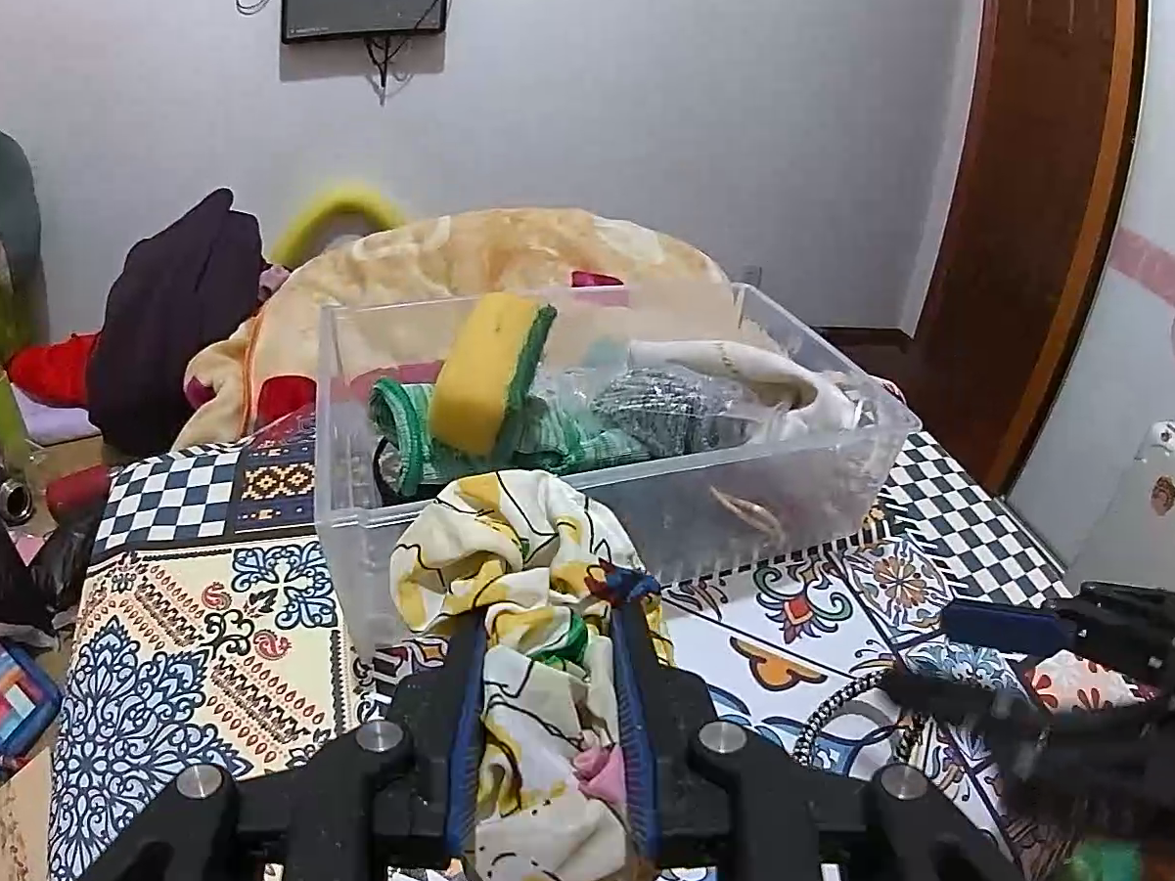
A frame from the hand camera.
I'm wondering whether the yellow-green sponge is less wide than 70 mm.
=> Yes
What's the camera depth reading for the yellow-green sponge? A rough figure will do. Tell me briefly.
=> 197 mm from the camera.
